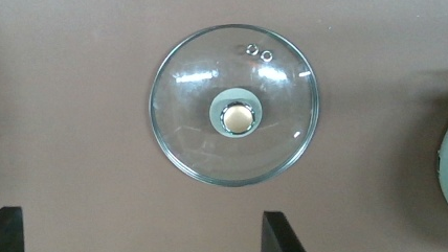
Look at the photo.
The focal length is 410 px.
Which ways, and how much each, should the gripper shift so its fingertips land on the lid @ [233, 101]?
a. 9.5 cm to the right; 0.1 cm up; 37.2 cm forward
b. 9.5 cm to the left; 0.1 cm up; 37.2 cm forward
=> a
